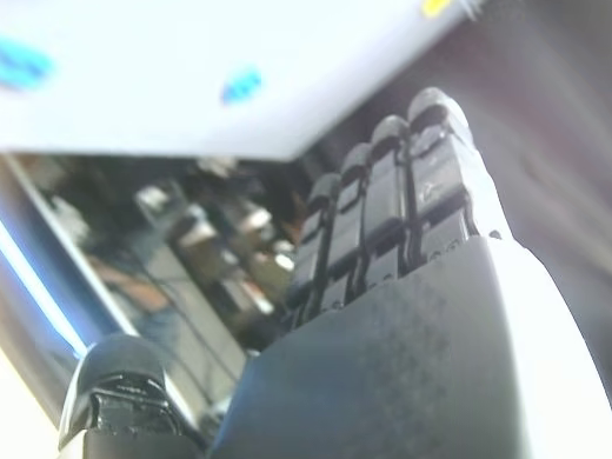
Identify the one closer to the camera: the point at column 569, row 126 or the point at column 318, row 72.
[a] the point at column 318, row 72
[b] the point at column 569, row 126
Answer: [a] the point at column 318, row 72
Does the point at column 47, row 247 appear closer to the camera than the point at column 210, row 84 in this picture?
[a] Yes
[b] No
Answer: [b] No
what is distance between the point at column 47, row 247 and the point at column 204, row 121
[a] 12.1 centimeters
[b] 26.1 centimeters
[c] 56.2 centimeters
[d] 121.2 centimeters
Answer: [b] 26.1 centimeters
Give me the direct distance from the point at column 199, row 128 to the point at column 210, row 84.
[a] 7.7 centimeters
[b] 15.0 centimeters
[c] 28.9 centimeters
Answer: [a] 7.7 centimeters
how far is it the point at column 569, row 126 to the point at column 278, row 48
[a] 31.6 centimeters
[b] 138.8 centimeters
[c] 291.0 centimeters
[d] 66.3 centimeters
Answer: [d] 66.3 centimeters
